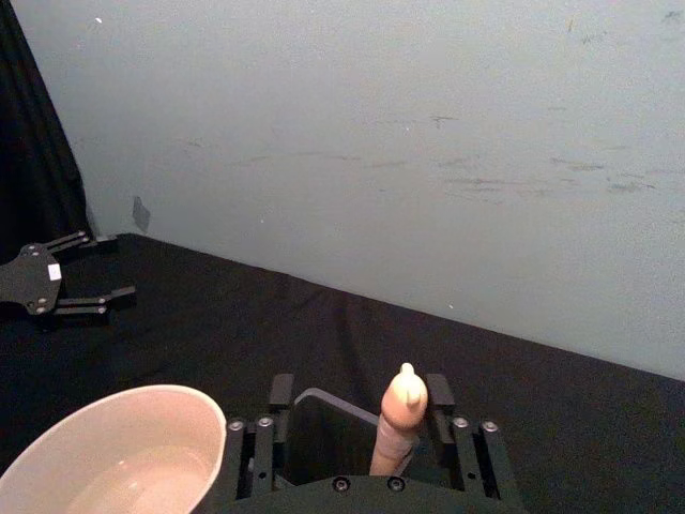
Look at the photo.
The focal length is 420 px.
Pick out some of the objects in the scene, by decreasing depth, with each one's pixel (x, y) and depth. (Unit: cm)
1. black curtain: [43, 199]; 85.0 cm
2. white bowl: [143, 450]; 30.5 cm

